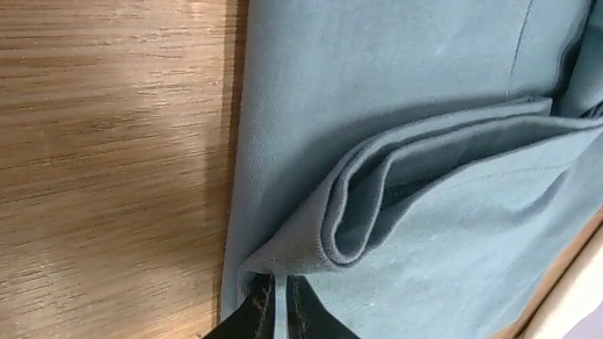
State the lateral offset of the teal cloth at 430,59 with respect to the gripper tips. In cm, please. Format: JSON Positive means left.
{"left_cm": -4.4}

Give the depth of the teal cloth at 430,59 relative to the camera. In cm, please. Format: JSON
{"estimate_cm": 13.3}

